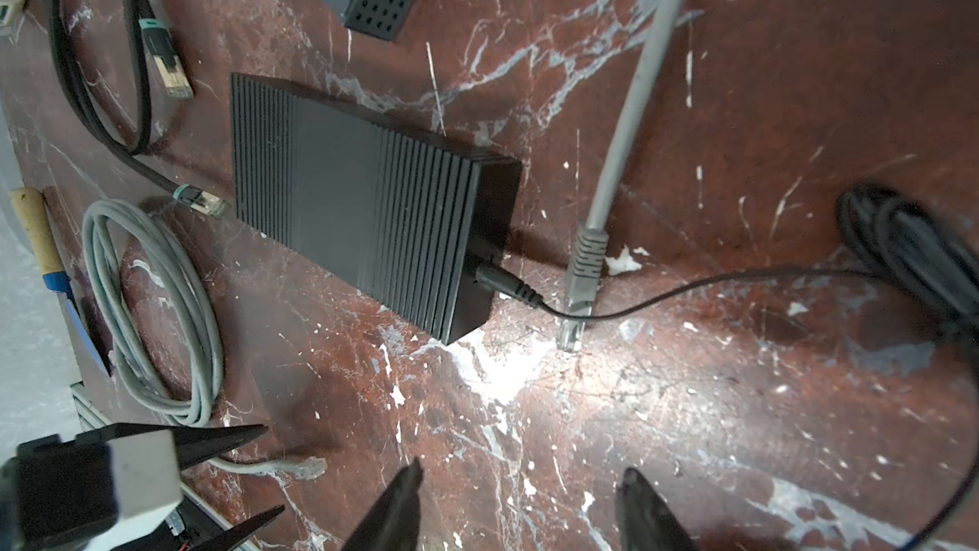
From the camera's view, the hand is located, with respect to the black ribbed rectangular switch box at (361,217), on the right.
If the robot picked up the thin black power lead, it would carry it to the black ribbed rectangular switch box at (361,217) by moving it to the left in the frame.
